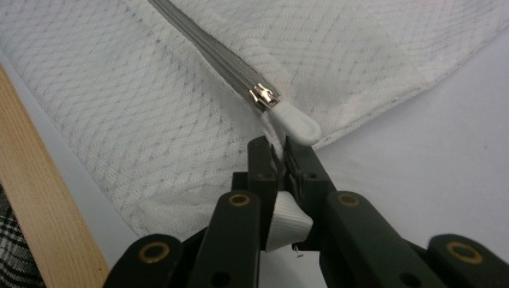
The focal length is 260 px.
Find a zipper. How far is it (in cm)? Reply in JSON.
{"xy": [244, 79], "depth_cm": 10.3}
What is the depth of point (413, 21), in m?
0.167
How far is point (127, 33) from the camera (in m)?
0.149
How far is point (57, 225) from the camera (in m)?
0.122
